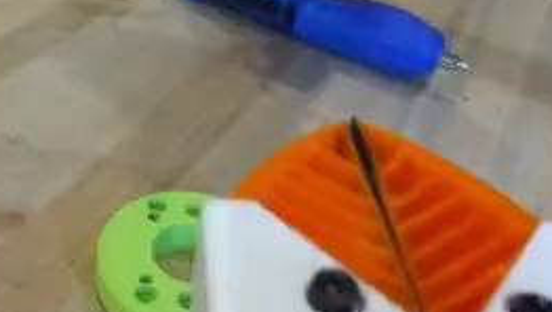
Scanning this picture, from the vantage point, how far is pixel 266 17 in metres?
0.574

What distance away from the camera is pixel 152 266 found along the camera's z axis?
1.156 feet

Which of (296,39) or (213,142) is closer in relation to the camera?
(213,142)

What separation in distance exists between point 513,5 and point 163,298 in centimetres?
48.3

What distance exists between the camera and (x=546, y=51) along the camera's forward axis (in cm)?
64.2

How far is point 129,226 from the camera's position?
370 mm

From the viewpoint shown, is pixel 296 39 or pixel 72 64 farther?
pixel 296 39

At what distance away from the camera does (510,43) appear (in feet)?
2.115

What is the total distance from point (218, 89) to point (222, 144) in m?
0.060

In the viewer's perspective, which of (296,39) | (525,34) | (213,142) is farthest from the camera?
(525,34)

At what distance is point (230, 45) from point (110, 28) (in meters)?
0.089

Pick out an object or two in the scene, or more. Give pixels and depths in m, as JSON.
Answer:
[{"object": "screwdriver", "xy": [310, 13], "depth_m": 0.556}]

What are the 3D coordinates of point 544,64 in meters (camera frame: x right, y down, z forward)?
(0.205, -0.072, 0.625)

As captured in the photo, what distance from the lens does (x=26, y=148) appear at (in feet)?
1.394

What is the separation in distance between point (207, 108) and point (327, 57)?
12.2 cm

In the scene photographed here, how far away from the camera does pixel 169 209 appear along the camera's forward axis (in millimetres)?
384

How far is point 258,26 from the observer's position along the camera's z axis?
593mm

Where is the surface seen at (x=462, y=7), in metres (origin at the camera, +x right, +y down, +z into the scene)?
(0.157, -0.128, 0.680)
